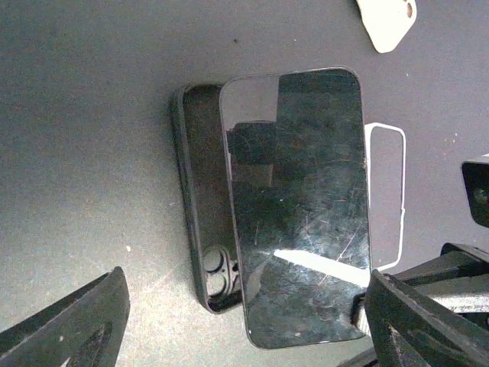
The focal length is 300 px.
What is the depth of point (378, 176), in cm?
30.4
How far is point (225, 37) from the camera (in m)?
0.207
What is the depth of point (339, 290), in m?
0.157
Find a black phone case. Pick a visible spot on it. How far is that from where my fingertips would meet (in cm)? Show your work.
Where the fingertips would meet: at (247, 290), depth ≈ 9.6 cm
Black phone case: at (194, 107), depth ≈ 19.1 cm
Ahead = object depth - fingertip depth = 19.1 - 9.6 = 9.5 cm
Right of the fingertips ≈ -3.3 cm
Down from the fingertips ≈ -8.3 cm
Distance = sqrt(ahead^2 + right^2 + down^2) = sqrt(9.5^2 + (-3.3)^2 + (-8.3)^2) = 13.0 cm
